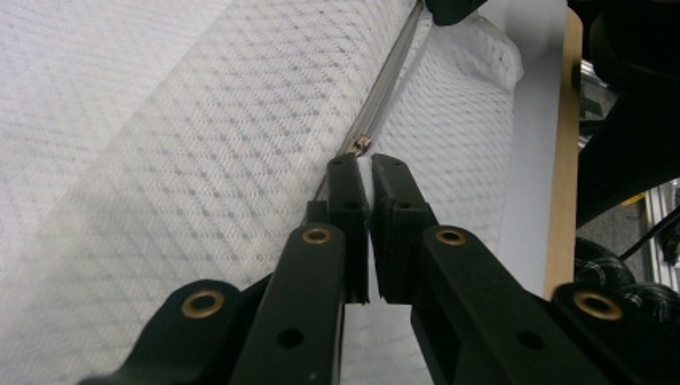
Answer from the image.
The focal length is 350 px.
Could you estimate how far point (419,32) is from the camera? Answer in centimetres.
18.9 centimeters
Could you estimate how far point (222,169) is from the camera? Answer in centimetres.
14.1 centimeters
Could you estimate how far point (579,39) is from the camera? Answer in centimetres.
33.1 centimeters
